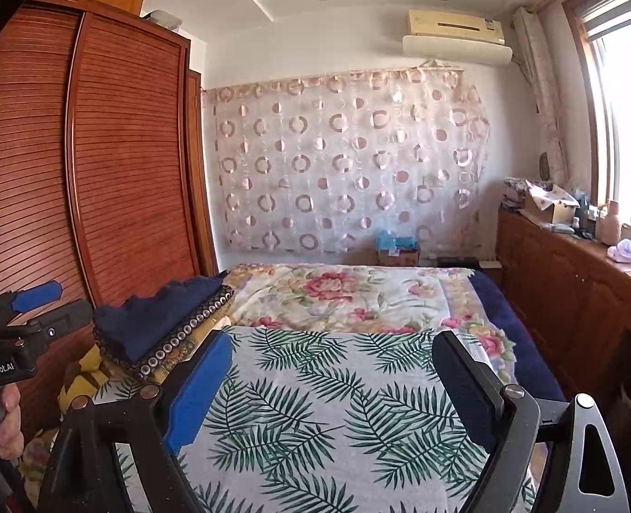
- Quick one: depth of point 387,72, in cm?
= 175.5
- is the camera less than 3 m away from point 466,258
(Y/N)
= Y
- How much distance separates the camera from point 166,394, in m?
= 0.080
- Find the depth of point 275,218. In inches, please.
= 91.4
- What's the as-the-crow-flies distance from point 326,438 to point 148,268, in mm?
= 1096
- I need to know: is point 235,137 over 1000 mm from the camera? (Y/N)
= Y
